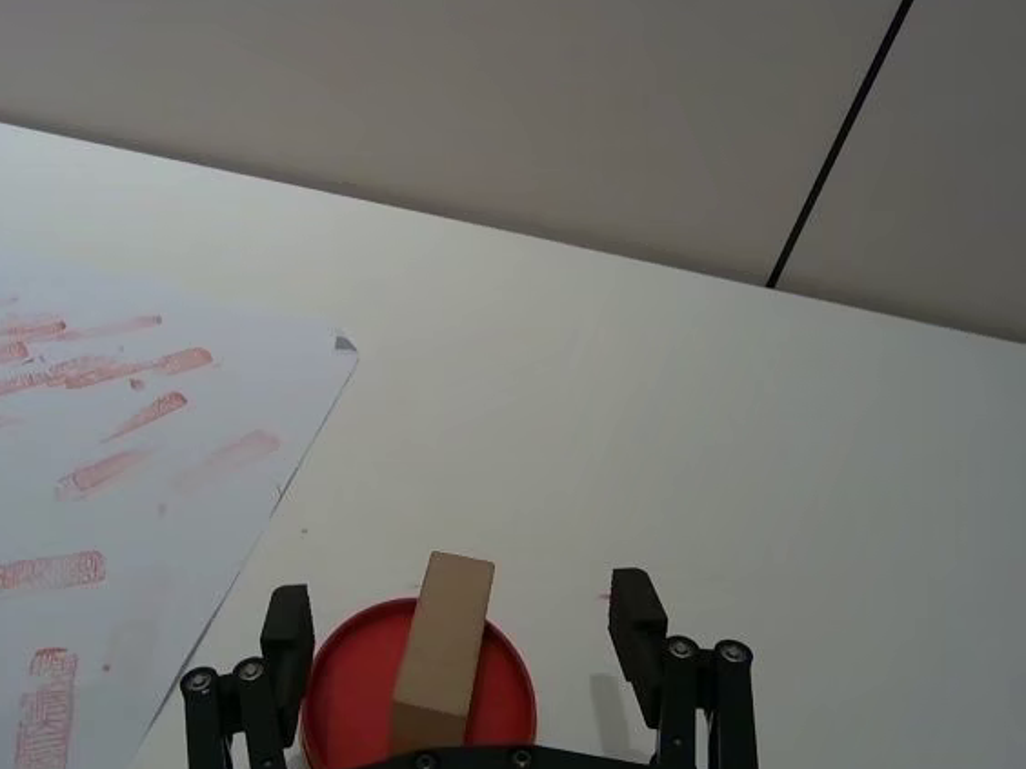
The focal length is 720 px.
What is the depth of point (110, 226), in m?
0.37
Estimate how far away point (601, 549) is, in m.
0.27
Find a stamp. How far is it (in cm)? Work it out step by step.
Pixel: (444, 649)
Edge pixels: (405, 650), (478, 663)
Size in the image = √((478 − 405)² + (663 − 650)²) = 74 px
Real size ≈ 1.9 cm
Distance = focal length × real size / size in the image = 720 × 1.9 / 74 = 18.5 cm
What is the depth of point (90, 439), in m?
0.28
